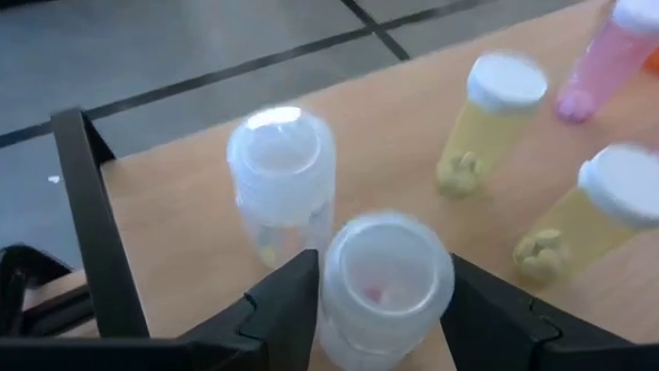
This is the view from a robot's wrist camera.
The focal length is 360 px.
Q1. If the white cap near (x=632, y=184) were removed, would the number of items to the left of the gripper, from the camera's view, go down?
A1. No

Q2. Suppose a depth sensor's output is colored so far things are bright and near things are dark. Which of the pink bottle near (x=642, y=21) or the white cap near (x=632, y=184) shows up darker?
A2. The white cap

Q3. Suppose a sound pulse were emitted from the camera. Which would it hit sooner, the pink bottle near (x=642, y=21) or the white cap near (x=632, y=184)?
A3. The white cap

